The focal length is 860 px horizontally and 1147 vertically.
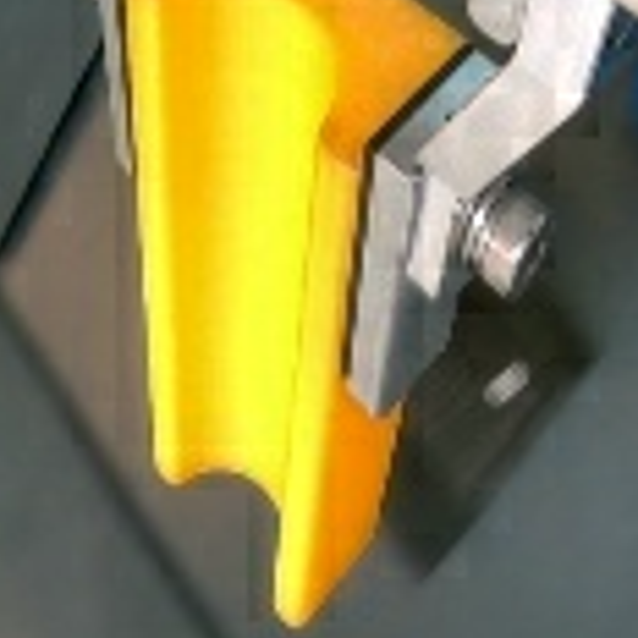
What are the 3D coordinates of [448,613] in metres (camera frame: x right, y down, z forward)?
(0.064, 0.110, 0.429)

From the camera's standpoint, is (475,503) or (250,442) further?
(475,503)

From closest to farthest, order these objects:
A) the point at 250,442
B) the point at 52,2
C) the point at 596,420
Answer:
the point at 250,442 < the point at 596,420 < the point at 52,2

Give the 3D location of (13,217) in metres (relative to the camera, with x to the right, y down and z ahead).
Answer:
(-0.191, -0.048, 0.525)

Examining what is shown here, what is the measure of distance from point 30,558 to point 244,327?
350 mm

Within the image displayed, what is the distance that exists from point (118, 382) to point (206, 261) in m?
0.36

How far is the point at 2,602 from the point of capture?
0.46 meters

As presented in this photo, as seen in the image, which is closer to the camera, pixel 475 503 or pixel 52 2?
pixel 475 503

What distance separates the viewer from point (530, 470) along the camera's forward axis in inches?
16.29

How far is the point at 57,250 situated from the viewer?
515mm

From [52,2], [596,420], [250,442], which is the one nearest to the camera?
[250,442]

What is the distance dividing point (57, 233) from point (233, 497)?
0.17m

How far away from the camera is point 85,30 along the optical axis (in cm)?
48.4

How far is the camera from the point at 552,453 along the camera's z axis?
0.41 m

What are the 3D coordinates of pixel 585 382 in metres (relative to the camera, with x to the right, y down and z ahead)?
(0.121, 0.022, 0.404)

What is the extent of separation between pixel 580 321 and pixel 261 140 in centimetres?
29.3

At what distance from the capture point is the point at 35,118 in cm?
49.6

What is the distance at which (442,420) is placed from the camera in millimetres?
422

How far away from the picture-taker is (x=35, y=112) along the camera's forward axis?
49.6 cm

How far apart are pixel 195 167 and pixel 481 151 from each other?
0.181ft

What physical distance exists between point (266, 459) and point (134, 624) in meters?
0.31

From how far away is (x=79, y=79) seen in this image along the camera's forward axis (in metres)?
0.50
